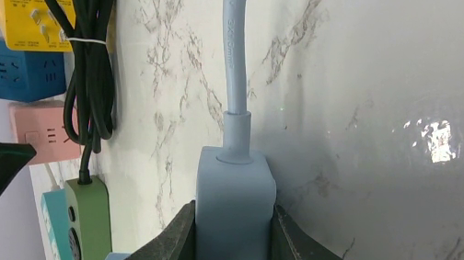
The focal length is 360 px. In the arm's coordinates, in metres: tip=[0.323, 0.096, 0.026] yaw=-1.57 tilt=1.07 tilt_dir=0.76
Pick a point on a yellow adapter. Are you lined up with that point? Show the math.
Yellow adapter: at (29, 28)
Where the gripper would land if lowered straight down: (268, 204)
Error right in the picture: about -0.269 m
Error up in the picture: about 0.110 m
Picture right, in the arm's axes = (cos(yaw), sin(yaw)) = (cos(-1.57), sin(-1.57)) = (0.001, -1.000)
Picture up, in the arm's axes = (-sin(yaw), cos(yaw)) = (1.000, 0.001)
Move = error right * picture right + error up * picture up = -0.269 * (0.001, -1.000) + 0.110 * (1.000, 0.001) = (0.110, 0.269) m
New position = tip + move = (0.323, 0.096) + (0.110, 0.269) = (0.433, 0.365) m
Distance to move = sqrt(0.110^2 + 0.269^2) = 0.291 m
Lined up (within 0.02 m)? 0.291 >= 0.02, so no
